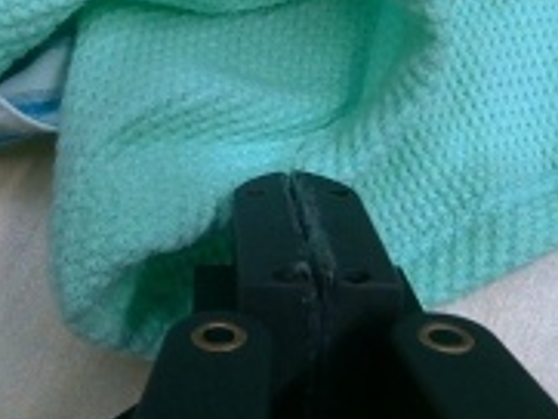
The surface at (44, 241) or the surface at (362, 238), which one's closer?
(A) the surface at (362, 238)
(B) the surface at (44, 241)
(A) the surface at (362, 238)
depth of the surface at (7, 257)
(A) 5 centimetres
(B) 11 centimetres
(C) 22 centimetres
(B) 11 centimetres
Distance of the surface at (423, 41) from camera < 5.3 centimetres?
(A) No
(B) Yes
(A) No
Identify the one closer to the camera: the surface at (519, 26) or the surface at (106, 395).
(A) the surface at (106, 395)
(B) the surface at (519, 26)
(A) the surface at (106, 395)
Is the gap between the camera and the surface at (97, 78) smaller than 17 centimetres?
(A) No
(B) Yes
(B) Yes
